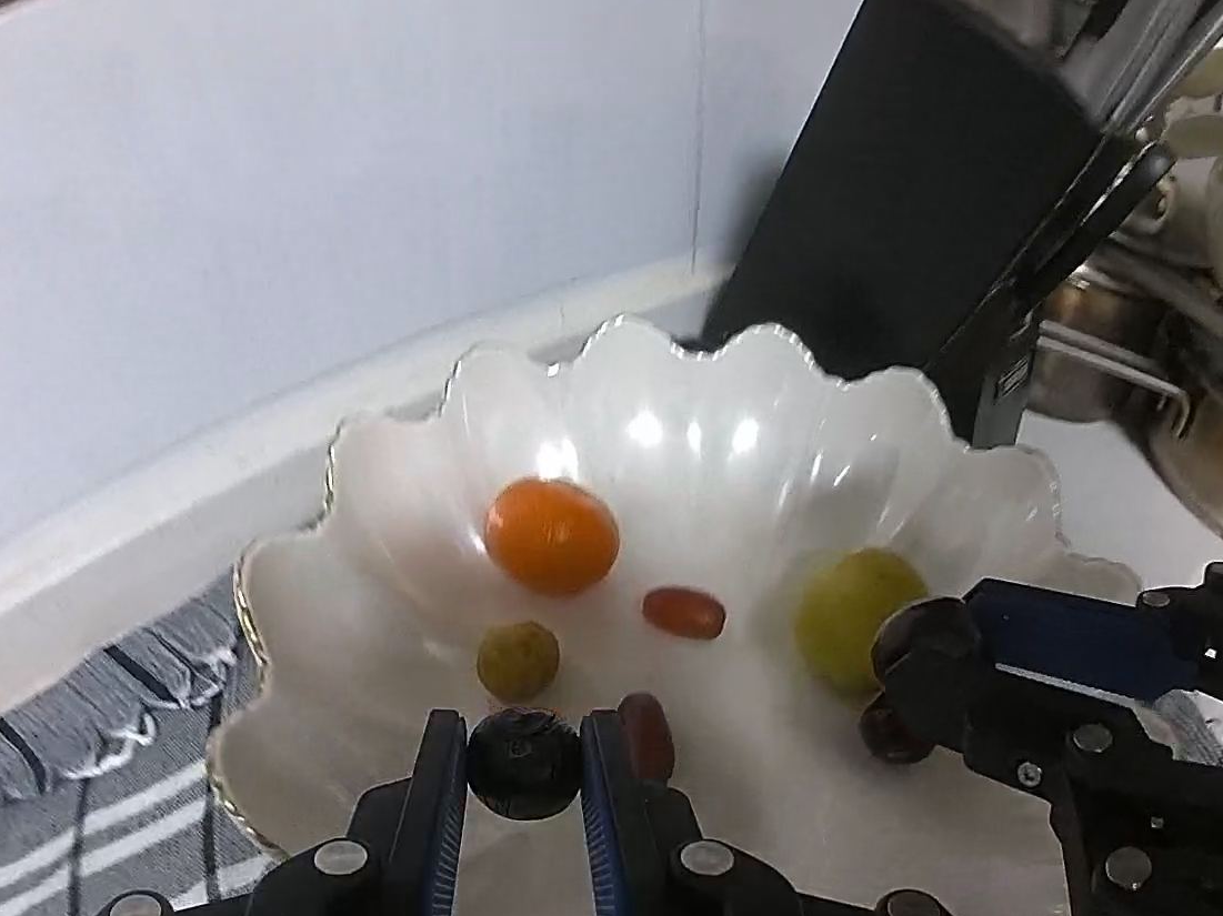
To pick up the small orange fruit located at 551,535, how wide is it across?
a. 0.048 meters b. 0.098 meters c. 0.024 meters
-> a
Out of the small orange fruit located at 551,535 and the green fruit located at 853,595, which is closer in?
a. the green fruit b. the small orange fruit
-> a
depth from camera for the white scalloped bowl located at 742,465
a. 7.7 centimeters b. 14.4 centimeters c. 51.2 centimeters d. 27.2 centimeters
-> d
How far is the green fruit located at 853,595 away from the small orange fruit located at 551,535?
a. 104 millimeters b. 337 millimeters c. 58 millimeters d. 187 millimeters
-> a
